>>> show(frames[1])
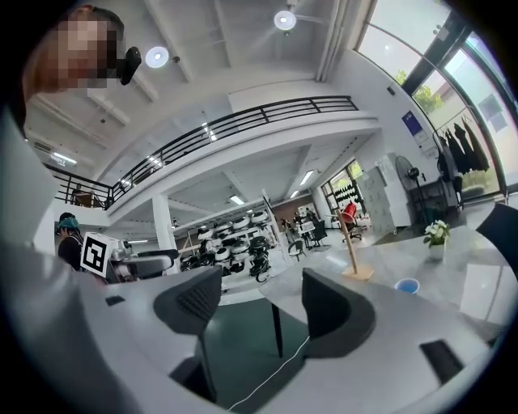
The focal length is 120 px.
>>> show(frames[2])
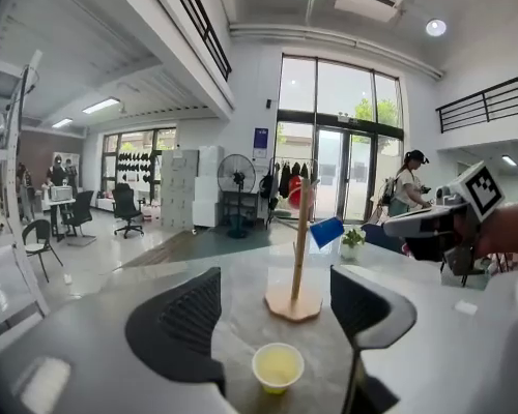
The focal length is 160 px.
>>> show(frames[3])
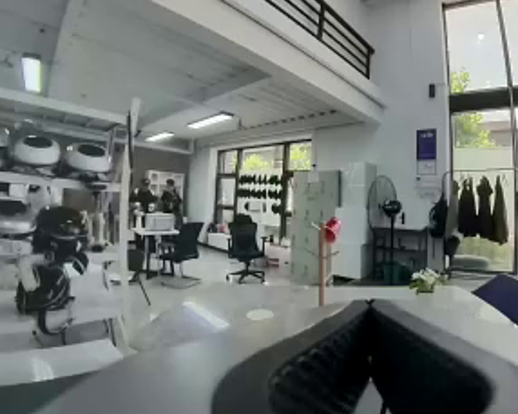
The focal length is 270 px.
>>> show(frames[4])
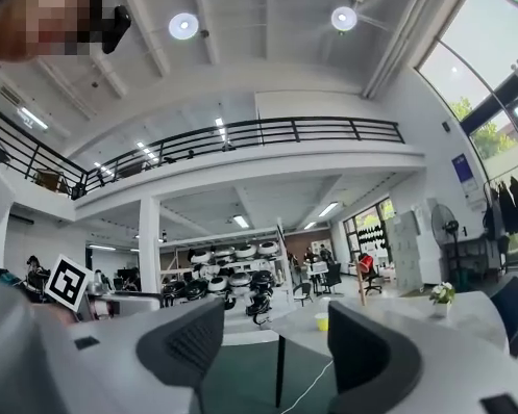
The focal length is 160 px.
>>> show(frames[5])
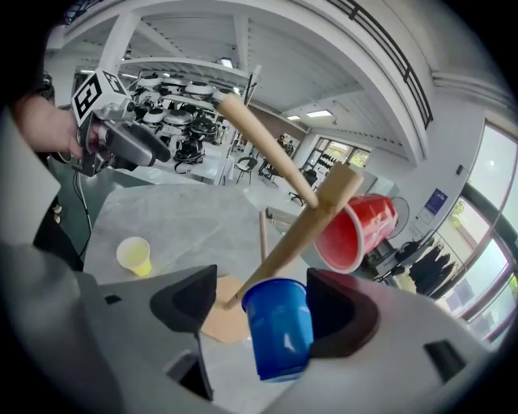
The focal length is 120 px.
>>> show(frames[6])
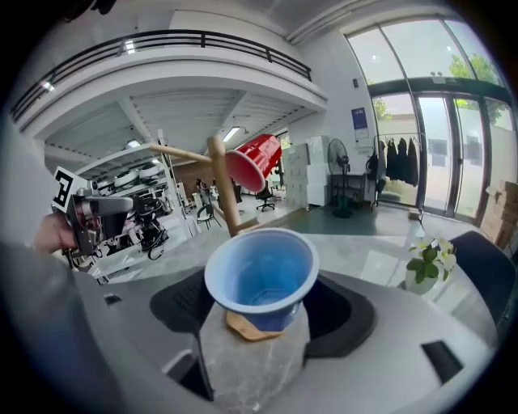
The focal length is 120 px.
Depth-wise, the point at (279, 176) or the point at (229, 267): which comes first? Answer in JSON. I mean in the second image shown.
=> {"value": "point at (229, 267)"}
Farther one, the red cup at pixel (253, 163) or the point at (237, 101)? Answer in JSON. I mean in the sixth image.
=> {"value": "point at (237, 101)"}
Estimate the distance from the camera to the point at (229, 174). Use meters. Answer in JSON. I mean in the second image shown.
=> {"value_m": 3.12}
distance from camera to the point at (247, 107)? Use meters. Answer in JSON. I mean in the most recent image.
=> {"value_m": 2.39}
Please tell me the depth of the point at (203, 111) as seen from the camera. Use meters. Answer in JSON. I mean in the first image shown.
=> {"value_m": 3.10}
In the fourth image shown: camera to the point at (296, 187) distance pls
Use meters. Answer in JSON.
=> {"value_m": 3.47}
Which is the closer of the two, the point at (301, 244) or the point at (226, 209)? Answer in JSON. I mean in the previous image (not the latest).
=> {"value": "point at (301, 244)"}
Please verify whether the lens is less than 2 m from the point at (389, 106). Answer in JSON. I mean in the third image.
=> {"value": false}
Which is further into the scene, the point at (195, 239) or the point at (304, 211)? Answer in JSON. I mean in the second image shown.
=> {"value": "point at (195, 239)"}
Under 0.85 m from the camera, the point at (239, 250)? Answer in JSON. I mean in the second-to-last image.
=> {"value": true}
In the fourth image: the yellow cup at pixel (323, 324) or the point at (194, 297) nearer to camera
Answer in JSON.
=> {"value": "yellow cup at pixel (323, 324)"}
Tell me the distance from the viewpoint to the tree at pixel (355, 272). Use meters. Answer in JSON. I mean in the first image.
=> {"value_m": 0.46}
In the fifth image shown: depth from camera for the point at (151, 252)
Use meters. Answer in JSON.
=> {"value_m": 0.25}
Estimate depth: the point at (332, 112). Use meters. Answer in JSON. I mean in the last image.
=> {"value_m": 2.18}
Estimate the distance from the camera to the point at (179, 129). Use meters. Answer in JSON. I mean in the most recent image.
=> {"value_m": 2.56}
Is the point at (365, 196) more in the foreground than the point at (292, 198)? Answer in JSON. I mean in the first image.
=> {"value": true}
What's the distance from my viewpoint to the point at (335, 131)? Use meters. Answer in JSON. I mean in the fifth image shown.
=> {"value_m": 3.78}
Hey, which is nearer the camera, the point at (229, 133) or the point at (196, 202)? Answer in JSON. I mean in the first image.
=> {"value": "point at (229, 133)"}
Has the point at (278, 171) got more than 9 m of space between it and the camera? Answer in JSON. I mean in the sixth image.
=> {"value": false}
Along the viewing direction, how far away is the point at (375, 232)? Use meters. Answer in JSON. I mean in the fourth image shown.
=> {"value_m": 4.37}
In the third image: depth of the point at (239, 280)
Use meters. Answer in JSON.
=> {"value_m": 4.59}
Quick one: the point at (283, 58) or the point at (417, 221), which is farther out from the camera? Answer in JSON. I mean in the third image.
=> {"value": "point at (417, 221)"}
